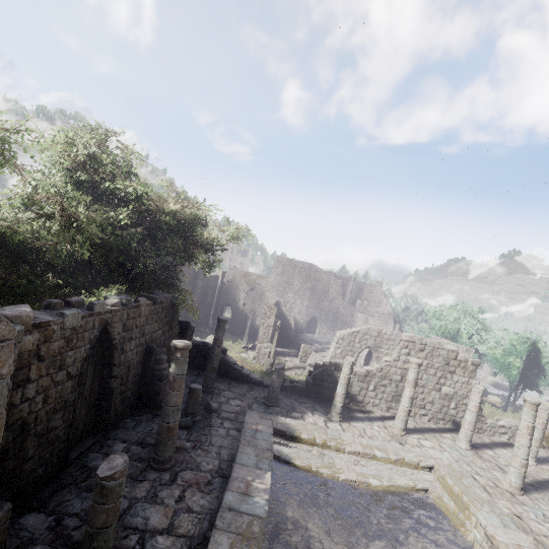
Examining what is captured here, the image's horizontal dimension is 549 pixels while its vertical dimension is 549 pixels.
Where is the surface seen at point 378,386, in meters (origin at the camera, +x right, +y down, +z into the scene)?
(6.23, 6.78, 19.08)

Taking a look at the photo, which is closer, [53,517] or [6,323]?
[6,323]

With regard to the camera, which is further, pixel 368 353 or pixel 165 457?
pixel 368 353

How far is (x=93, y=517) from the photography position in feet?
20.2

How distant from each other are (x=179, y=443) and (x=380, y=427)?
10.8 meters

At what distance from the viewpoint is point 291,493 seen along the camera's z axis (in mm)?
10244

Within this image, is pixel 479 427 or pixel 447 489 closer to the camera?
pixel 447 489

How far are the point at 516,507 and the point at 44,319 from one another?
55.8 ft

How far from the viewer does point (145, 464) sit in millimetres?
9763

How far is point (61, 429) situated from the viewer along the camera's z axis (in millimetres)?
8480

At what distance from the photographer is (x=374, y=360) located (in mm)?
31039

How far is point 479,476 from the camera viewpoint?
13.6m

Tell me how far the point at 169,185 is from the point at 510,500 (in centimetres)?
2272

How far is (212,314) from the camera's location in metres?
49.3

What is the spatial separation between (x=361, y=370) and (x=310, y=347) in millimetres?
16503

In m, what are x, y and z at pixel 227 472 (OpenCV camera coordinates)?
(-1.50, 6.42, 10.10)

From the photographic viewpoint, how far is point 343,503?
10.4m

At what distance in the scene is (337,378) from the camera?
62.5 feet

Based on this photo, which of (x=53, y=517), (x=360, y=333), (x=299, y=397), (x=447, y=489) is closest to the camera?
(x=53, y=517)

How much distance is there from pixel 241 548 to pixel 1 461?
217 inches

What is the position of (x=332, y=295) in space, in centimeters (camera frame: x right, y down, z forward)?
(916, 360, 5105)

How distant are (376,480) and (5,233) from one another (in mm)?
17239

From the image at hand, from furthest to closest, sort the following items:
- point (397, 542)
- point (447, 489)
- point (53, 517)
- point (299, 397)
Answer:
point (299, 397)
point (447, 489)
point (397, 542)
point (53, 517)
